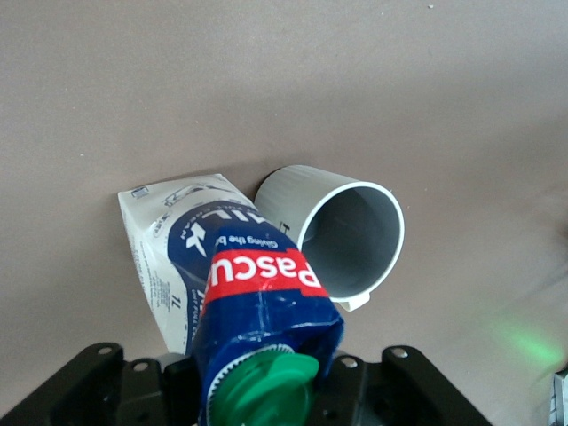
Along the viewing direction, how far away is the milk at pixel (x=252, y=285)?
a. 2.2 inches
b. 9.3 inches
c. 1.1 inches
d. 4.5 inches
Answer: d.
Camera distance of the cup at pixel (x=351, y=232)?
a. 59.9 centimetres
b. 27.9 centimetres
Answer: b.
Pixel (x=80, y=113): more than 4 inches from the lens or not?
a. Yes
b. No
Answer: a.
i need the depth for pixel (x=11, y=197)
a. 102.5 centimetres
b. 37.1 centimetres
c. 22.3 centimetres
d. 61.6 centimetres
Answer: c.
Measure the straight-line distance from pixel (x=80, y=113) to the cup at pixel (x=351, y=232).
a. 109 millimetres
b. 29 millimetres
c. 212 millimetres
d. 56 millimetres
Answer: c.
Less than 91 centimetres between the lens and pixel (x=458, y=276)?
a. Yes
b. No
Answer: a.
